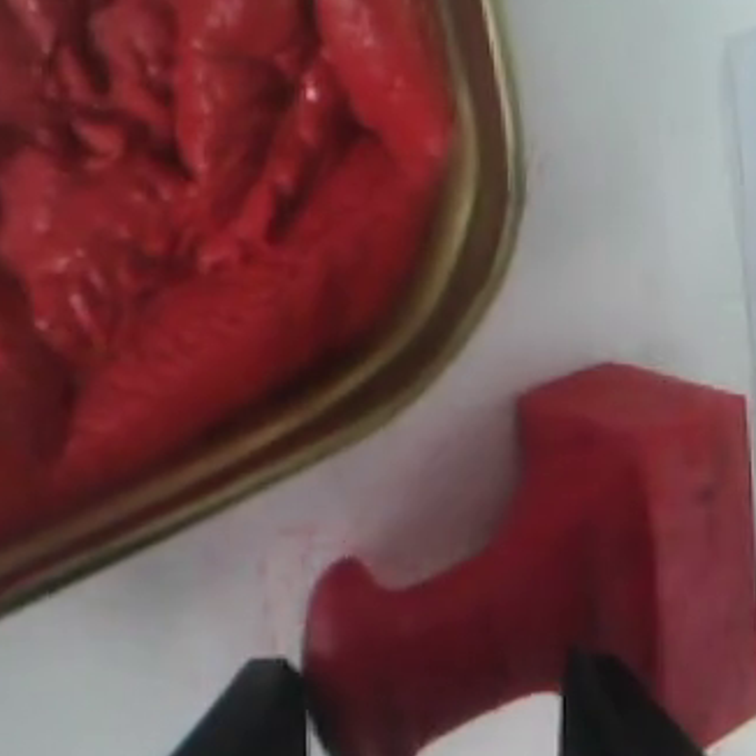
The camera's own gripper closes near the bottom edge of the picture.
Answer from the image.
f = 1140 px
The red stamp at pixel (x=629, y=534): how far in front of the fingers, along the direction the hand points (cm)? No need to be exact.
Around 1 centimetre.
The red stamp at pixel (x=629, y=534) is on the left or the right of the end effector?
Right.
